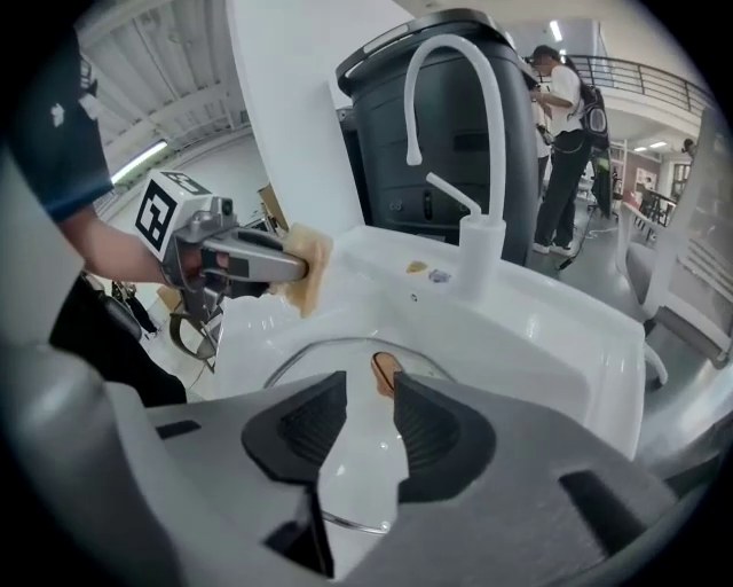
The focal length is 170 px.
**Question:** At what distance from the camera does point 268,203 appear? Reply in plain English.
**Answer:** The estimated depth of point 268,203 from the camera is 1.312 m.

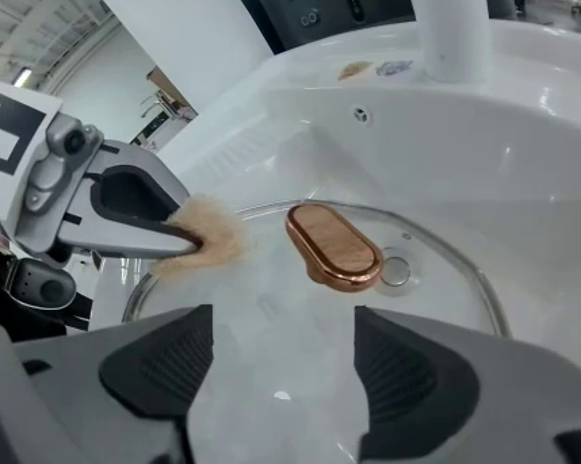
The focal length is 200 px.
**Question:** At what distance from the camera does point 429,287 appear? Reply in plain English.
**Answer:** The estimated depth of point 429,287 from the camera is 0.208 m.

